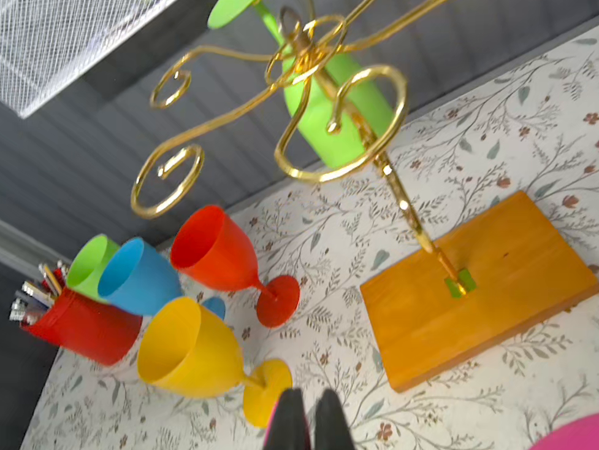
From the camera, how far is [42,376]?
0.898 m

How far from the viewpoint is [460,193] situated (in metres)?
0.513

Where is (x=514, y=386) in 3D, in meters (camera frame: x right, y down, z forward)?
(0.193, 0.132, 0.381)

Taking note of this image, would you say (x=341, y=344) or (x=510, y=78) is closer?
(x=341, y=344)

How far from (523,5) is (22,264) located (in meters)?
1.041

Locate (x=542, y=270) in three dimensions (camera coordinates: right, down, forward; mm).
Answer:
(232, 38, 391)

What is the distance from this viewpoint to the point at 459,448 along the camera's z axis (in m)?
0.385

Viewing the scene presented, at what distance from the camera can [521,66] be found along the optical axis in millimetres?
552

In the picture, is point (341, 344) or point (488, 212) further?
point (341, 344)

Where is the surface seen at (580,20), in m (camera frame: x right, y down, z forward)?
(0.403, -0.274, 0.549)

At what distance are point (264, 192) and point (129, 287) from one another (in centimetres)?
31.4

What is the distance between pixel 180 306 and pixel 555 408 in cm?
36.1

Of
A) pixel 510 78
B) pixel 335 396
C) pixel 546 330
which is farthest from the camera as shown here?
pixel 510 78

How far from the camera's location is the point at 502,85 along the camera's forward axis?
0.556m

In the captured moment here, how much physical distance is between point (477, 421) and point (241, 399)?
29.1cm

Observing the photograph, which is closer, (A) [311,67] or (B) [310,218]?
(A) [311,67]

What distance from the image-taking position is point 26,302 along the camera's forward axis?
71.4cm

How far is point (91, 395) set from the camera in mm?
749

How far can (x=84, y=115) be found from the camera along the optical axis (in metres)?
0.677

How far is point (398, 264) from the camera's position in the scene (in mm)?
492

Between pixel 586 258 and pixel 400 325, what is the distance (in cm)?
19.0

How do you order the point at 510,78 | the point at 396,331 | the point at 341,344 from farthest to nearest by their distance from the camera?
the point at 510,78 > the point at 341,344 > the point at 396,331

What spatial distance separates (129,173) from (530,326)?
2.235ft
